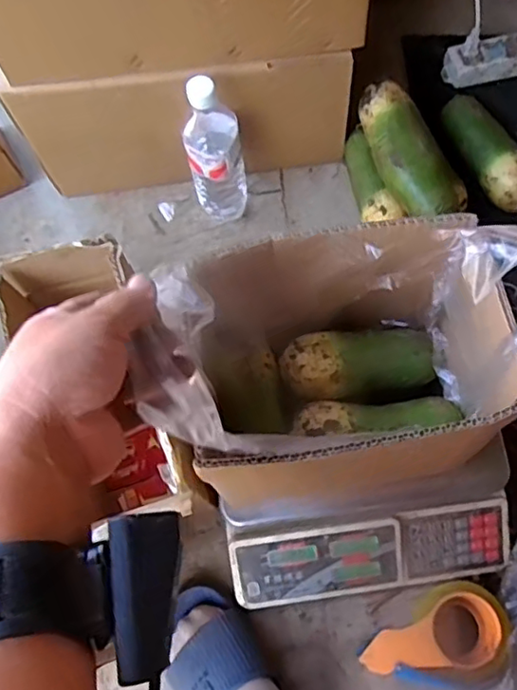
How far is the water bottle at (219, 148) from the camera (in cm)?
74.7
